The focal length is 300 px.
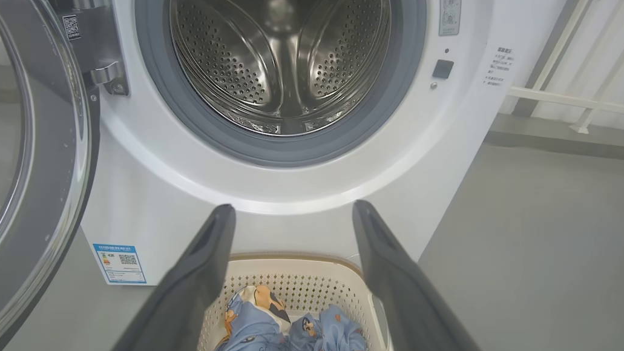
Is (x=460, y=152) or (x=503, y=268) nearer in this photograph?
(x=460, y=152)

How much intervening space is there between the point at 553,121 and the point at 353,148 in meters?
1.463

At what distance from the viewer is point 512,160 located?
3.986 ft

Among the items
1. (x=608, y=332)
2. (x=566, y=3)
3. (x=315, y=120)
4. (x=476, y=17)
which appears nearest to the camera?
(x=476, y=17)

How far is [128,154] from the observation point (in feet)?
1.235

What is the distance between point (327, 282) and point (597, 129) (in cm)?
156.9

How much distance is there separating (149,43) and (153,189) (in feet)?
0.652

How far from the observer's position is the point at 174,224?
0.460 m

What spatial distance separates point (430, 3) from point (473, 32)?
6.7 cm

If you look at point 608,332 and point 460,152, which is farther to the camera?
point 608,332

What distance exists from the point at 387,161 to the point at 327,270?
21.9cm

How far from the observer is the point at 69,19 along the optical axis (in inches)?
9.60

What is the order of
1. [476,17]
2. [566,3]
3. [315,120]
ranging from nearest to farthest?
[476,17]
[315,120]
[566,3]

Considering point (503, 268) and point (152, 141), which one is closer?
point (152, 141)

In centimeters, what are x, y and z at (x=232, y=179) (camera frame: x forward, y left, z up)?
(44.1, 11.8, -0.6)

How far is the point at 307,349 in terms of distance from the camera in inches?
18.98

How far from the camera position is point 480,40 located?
348 millimetres

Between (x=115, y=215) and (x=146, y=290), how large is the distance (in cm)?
20.5

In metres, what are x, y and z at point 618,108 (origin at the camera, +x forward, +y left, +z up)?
(1.285, -1.333, 0.291)

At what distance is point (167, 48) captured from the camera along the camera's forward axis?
31.8 centimetres

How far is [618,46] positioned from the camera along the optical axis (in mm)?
1150

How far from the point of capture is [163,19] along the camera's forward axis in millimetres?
298

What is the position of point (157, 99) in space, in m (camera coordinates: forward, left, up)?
(0.356, 0.189, 0.093)
